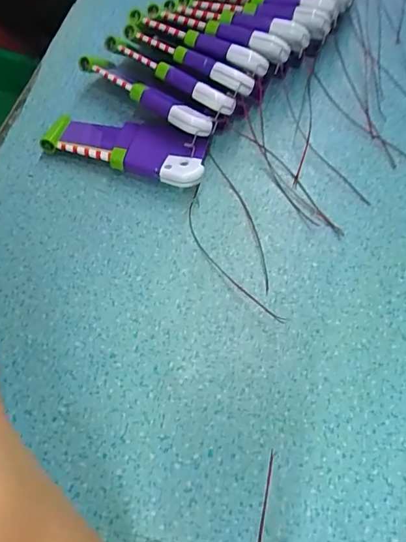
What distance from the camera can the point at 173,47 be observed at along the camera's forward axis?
0.35 metres

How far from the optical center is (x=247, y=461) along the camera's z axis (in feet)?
0.81

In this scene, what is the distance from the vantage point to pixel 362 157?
0.35 m

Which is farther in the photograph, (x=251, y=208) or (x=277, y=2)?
(x=277, y=2)

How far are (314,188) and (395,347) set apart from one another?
12.2 cm

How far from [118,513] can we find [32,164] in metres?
0.24

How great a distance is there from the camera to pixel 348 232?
0.31 meters

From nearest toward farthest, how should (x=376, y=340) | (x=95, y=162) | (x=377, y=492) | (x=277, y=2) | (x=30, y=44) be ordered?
(x=377, y=492), (x=376, y=340), (x=95, y=162), (x=277, y=2), (x=30, y=44)

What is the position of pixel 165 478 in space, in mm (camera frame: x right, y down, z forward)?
(-20, 110, 243)

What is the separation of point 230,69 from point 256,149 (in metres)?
0.06

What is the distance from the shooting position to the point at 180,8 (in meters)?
0.36

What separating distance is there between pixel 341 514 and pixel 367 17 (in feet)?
1.28

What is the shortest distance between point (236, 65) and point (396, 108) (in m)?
0.14

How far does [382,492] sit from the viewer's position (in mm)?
243

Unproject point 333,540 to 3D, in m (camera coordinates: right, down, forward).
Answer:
(0.066, 0.135, 0.233)

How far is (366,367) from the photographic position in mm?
272

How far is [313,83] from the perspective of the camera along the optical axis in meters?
0.37

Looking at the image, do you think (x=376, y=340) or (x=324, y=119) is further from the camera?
(x=324, y=119)

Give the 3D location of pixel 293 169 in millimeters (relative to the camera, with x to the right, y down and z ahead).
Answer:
(67, -75, 333)

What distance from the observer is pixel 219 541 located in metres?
0.23

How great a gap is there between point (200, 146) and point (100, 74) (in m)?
0.11

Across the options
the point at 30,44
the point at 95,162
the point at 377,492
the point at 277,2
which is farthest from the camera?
the point at 30,44

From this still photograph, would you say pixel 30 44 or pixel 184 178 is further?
pixel 30 44
